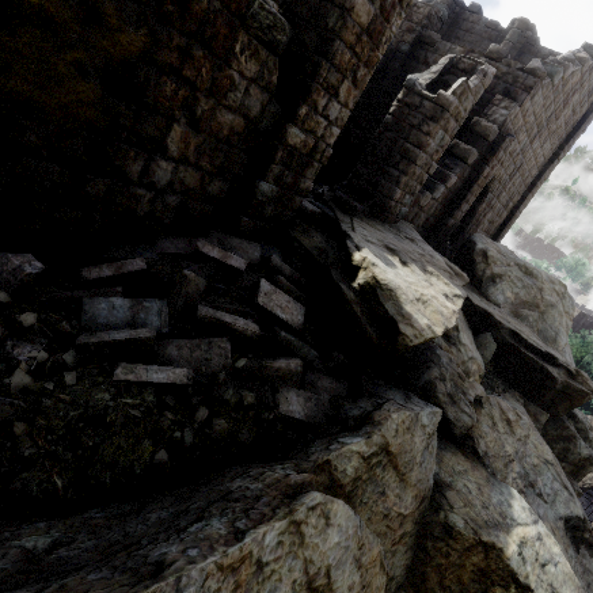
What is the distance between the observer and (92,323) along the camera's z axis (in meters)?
4.95

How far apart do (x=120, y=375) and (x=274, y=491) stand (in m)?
2.02

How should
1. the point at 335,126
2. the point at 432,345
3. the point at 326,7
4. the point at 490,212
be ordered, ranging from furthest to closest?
the point at 490,212 → the point at 432,345 → the point at 335,126 → the point at 326,7

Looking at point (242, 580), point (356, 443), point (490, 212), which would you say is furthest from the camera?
point (490, 212)

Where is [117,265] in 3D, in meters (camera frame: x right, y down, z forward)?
(-2.24, -0.38, 5.53)

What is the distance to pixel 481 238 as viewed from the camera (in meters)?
15.8

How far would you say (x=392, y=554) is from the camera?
19.0 feet

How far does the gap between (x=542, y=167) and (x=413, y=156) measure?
597 inches

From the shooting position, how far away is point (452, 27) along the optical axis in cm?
2469

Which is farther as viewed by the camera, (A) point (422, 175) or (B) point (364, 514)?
(A) point (422, 175)

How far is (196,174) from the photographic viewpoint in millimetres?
6525

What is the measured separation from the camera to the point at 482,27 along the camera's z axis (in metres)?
23.8

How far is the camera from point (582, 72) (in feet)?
55.1

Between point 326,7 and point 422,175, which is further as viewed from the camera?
point 422,175

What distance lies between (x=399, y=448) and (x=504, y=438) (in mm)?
3739

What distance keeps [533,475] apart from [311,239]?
6.61m

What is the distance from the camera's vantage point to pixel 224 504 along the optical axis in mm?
3602

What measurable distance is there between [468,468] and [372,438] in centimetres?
331

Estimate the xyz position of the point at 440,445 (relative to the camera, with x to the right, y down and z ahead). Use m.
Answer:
(2.62, 2.72, 7.70)

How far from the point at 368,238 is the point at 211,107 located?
4382mm

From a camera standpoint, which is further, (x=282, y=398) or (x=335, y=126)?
(x=335, y=126)

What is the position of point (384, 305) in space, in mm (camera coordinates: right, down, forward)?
(1377, 159, 6706)

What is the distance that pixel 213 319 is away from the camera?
5468 mm
